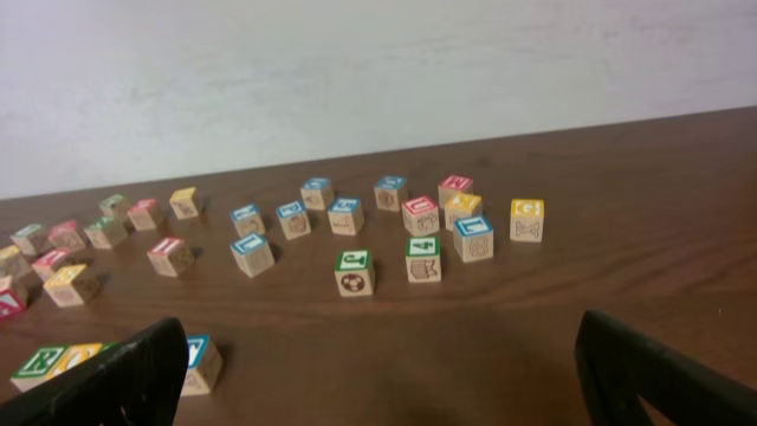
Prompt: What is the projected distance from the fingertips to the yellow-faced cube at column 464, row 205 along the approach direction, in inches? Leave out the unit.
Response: 11.5

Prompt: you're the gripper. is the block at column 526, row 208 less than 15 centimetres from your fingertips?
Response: no

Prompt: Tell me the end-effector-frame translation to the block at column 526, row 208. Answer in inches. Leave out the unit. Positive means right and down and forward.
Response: (+5.8, +3.2, +10.6)

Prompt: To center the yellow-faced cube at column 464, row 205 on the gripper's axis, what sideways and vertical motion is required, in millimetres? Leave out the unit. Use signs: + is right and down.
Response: (+90, +87)

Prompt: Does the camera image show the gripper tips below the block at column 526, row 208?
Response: yes

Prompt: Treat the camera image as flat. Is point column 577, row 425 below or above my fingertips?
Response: below

